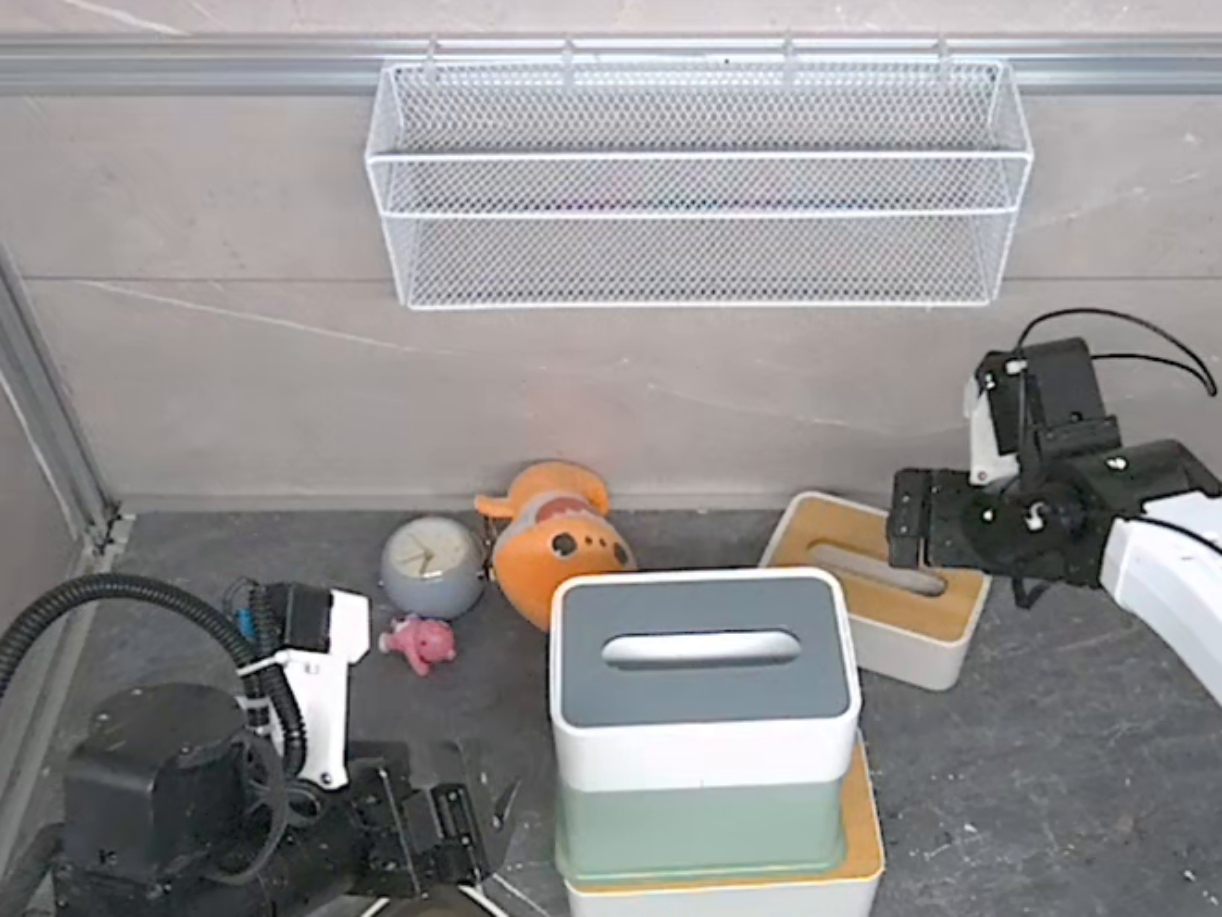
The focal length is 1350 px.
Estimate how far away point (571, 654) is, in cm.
81.5
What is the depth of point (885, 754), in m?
1.07
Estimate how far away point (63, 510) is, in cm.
123.7
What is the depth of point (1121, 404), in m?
1.18
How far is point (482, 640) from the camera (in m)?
1.11
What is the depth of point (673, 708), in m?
0.78
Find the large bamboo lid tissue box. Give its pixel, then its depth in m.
(734, 910), 0.913 m
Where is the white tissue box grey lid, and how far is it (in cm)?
(710, 673), 79.9 cm
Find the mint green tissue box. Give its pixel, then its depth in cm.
(611, 832), 86.0 cm
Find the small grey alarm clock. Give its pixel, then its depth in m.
(432, 564), 1.133 m
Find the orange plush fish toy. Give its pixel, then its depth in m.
(552, 525), 1.082 m
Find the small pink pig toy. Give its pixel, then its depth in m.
(426, 643), 1.101 m
